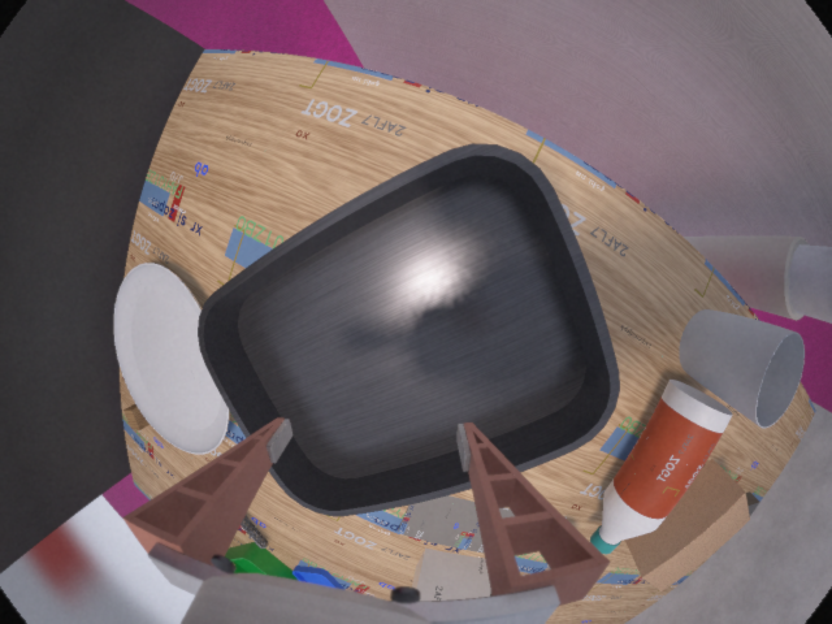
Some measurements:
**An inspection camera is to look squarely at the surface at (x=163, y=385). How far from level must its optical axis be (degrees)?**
Approx. 90°

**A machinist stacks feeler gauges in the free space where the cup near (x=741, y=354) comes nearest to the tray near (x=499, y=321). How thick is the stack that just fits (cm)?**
Approx. 8.8 centimetres

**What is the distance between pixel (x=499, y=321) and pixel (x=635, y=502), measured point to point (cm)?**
Approx. 18.8 centimetres

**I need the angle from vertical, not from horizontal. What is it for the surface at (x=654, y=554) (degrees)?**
Approx. 0°

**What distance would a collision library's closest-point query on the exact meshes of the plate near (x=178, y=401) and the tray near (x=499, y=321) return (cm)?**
Approx. 1.3 centimetres

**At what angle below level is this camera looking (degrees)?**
Approx. 77°

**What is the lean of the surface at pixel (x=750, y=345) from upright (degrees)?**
Approx. 0°

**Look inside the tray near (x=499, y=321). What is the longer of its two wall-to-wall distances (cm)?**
Approx. 25.1 centimetres

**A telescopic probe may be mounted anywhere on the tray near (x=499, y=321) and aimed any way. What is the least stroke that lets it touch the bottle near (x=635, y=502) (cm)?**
Approx. 6.4 centimetres

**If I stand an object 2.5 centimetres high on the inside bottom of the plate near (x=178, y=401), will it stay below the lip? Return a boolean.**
False

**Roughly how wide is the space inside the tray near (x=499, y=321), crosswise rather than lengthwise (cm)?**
Approx. 18.4 centimetres

